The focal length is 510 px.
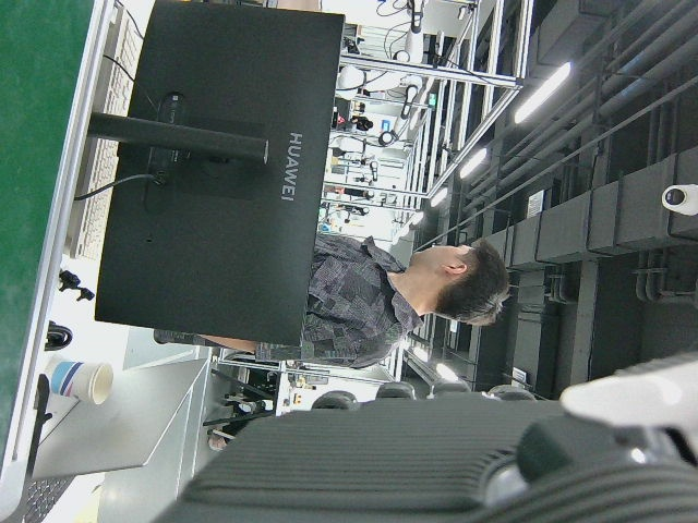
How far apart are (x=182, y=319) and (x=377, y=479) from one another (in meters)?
0.751

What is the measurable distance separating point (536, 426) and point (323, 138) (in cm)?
75.7

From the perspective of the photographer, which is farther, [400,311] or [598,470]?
[400,311]

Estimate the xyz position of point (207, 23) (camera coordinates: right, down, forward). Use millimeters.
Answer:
(-230, -390, 813)

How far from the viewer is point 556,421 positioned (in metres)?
0.086

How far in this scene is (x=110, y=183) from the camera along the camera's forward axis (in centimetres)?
82.6

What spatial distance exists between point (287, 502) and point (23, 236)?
12.09 inches

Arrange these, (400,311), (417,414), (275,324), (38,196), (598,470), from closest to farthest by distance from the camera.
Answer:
(598,470)
(417,414)
(38,196)
(275,324)
(400,311)

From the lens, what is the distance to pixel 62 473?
31.06 inches

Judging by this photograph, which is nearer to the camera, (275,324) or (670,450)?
(670,450)

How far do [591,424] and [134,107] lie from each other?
2.883 ft

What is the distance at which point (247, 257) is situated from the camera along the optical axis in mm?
789

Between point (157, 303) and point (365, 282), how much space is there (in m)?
0.470

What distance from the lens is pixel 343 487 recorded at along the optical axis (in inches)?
3.51

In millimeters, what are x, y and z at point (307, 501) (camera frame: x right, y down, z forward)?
(-7, 41, 87)

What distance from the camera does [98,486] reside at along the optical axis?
108.5 cm

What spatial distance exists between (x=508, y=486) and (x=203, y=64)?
2.798ft

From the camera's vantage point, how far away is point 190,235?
0.794 m

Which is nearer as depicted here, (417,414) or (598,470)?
(598,470)

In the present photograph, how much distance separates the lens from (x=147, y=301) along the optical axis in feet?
2.599

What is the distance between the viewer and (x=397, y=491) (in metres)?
0.087

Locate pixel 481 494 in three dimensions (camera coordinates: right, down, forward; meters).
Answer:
(0.022, 0.038, 0.084)

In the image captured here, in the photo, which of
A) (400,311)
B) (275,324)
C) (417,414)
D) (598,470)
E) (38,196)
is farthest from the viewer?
(400,311)
